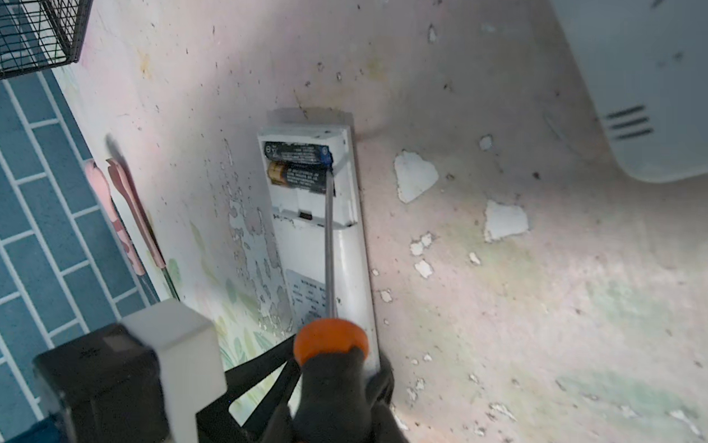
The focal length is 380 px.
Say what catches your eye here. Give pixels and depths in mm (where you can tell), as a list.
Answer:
- orange-handled screwdriver (328, 339)
- batteries (300, 170): 163 mm

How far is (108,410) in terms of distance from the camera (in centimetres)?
9.9

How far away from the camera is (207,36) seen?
0.20 m

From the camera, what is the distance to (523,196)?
12.1 centimetres

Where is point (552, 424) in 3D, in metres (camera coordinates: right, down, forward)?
(0.073, 0.070, 0.148)

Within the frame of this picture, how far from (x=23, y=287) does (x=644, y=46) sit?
631 mm

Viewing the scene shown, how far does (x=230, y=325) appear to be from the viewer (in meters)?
0.35

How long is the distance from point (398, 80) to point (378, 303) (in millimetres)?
101

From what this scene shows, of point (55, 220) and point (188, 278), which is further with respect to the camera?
point (55, 220)

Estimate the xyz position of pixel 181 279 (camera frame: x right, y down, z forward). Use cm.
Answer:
(-19.1, 6.0, 40.7)

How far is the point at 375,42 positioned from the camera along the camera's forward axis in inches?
5.24

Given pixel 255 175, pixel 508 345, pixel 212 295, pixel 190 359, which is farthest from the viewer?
pixel 212 295

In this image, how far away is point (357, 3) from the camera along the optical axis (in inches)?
5.20

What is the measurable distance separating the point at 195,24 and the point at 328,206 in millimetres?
134

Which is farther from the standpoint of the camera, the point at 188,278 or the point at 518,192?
the point at 188,278

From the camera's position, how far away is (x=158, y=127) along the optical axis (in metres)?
0.29

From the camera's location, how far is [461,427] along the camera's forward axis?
0.603 ft

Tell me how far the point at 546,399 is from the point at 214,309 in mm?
301
